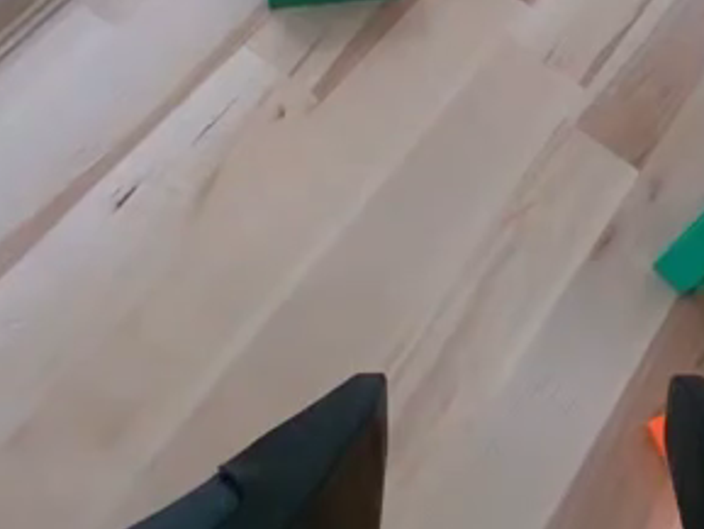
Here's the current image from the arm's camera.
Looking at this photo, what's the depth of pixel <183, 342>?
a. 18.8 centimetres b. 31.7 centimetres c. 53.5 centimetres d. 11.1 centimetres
b
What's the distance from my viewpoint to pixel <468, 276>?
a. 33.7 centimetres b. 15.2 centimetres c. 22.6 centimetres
a
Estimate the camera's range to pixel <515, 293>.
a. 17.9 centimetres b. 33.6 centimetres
b
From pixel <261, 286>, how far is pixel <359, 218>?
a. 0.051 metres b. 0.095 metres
a
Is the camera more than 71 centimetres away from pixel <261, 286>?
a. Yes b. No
b
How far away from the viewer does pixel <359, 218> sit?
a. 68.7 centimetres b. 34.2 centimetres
b
